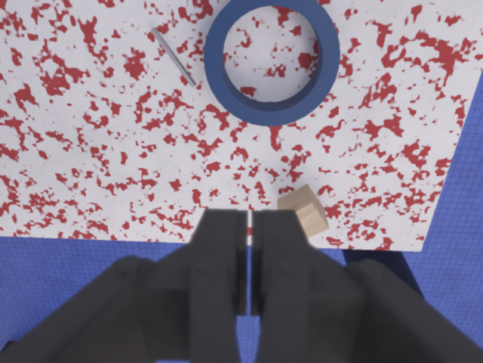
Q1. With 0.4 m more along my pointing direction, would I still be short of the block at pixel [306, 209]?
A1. no

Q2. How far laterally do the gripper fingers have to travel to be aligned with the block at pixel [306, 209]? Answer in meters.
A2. 0.050 m to the right

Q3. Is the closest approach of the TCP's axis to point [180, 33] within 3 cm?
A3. no

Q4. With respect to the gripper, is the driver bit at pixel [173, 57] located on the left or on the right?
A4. left

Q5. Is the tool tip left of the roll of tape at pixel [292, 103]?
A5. yes

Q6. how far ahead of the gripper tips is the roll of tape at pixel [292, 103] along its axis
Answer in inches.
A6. 8.1 in

